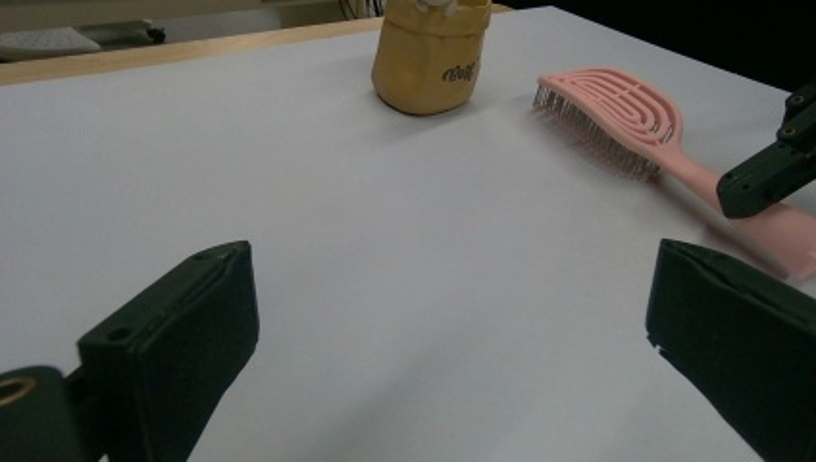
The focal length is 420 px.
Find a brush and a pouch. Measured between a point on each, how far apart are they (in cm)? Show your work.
Brush: pixel (612, 110), depth ~ 29.0 cm
Pouch: pixel (432, 35), depth ~ 28.0 cm
Offset across the image ~ 13.5 cm
Depth offset = 29.0 - 28.0 = 1.0 cm
Total distance = sqrt(offset across the image**2 + depth offset**2) = sqrt(13.5**2 + 1.0**2) = 13.5 cm
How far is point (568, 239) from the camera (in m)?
0.234
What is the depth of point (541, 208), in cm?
25.2
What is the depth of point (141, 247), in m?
0.192
